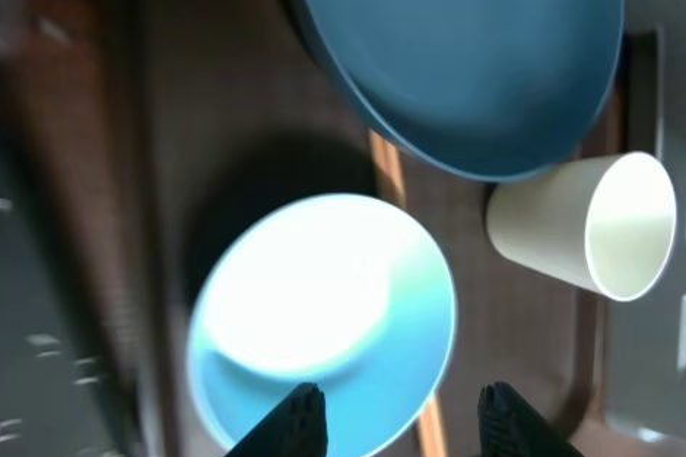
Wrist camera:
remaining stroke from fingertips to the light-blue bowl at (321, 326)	5 in
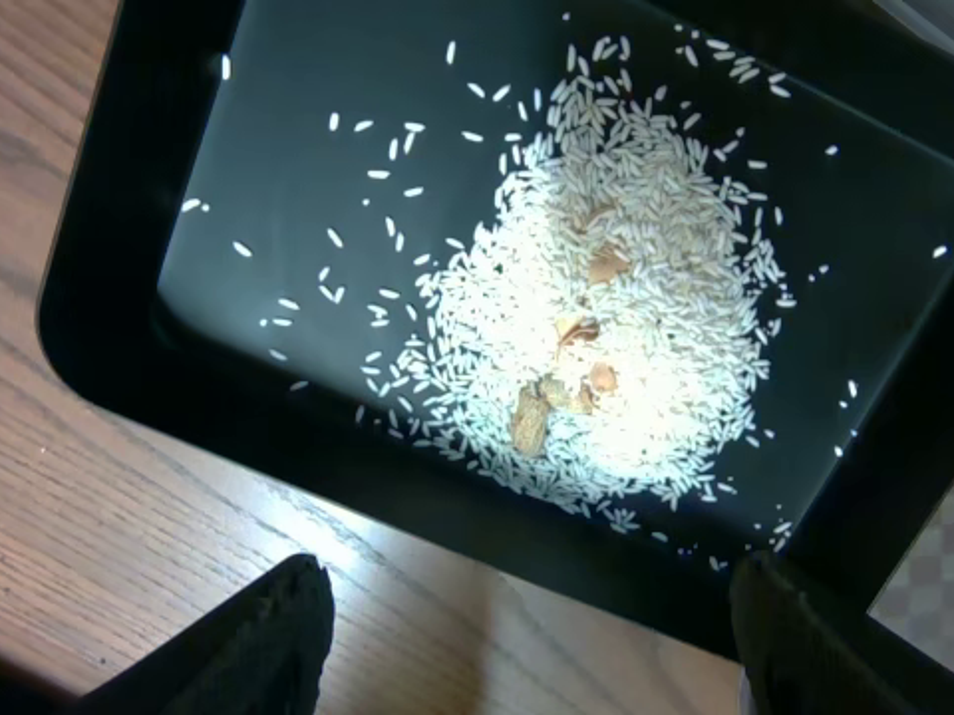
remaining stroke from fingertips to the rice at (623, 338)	5 in
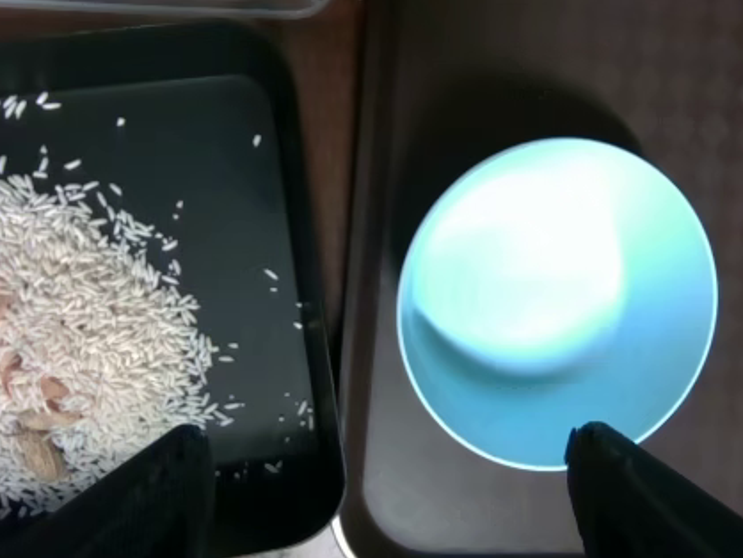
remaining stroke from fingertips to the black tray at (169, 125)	6 in
